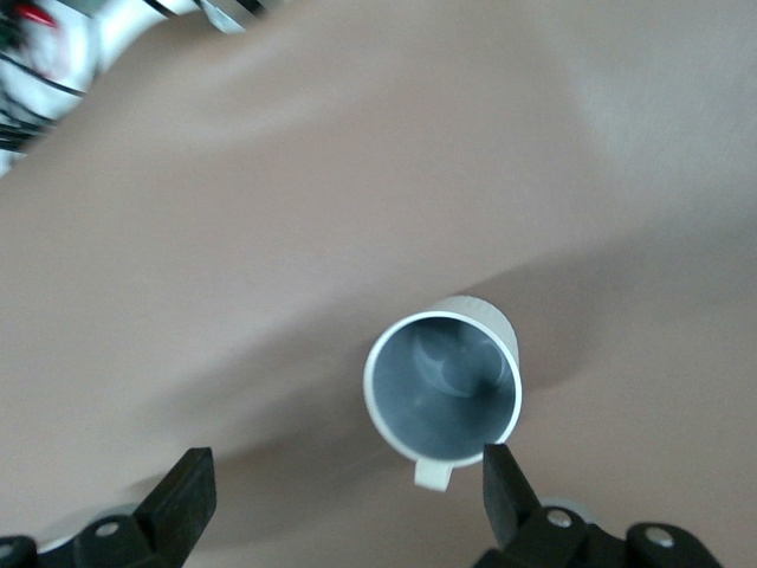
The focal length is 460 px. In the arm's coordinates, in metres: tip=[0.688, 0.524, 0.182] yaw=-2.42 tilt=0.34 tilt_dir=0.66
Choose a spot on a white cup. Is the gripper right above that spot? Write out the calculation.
White cup: pixel (442, 391)
Going straight down, the gripper lands at: (443, 348)
Error right in the picture ≈ 0.000 m
Error up in the picture ≈ -0.030 m
Picture right, in the arm's axes = (cos(yaw), sin(yaw)) = (cos(-2.42), sin(-2.42)) = (-0.751, -0.661)
Picture up, in the arm's axes = (-sin(yaw), cos(yaw)) = (0.661, -0.751)
Move = error right · picture right + error up · picture up = 0.000 · (-0.751, -0.661) + (-0.030) · (0.661, -0.751) = (-0.020, 0.023) m
Goal = tip + move = (0.688, 0.524) + (-0.020, 0.023) = (0.668, 0.547) m
Distance to move = √((-0.020)² + 0.023²) = 0.030 m
Lined up (within 0.02 m)? 0.030 ≥ 0.02, so no
